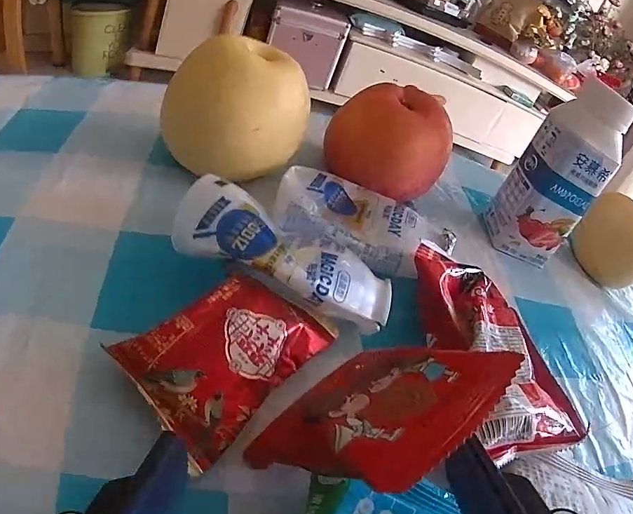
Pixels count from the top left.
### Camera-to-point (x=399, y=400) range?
9.9 centimeters

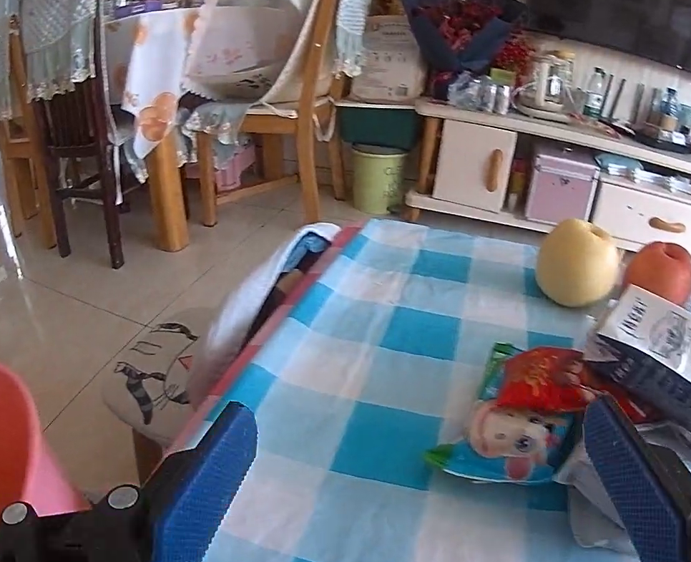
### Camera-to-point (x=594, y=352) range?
22.2 centimeters

